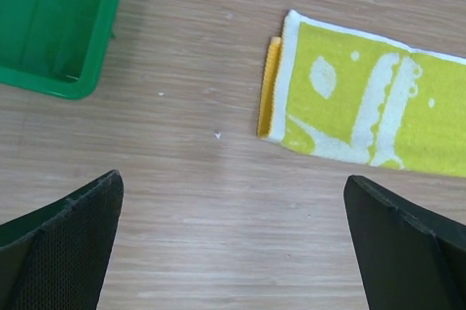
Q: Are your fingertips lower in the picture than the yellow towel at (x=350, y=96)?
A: Yes.
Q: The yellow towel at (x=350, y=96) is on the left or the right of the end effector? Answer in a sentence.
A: To center on the yellow towel, the arm must translate right.
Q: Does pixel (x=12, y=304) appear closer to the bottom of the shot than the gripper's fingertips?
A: Yes.
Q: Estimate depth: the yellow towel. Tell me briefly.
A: The depth of the yellow towel is 38.5cm.
